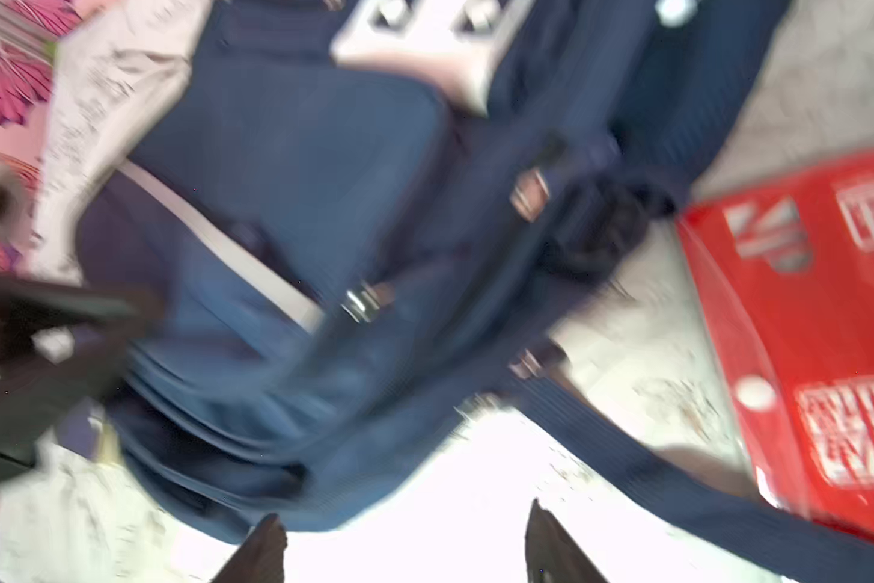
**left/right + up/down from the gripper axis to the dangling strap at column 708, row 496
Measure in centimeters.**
You'd move 13.3 centimeters to the right and 6.1 centimeters down.

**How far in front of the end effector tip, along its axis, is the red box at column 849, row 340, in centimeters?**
Approx. 8.0 centimeters.

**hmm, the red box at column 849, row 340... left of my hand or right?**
The red box at column 849, row 340? right.

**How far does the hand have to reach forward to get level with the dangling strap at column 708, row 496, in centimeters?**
Approx. 6.4 centimeters.

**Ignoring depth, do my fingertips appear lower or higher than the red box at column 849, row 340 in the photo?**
In the photo, the fingertips appear lower than the red box at column 849, row 340.

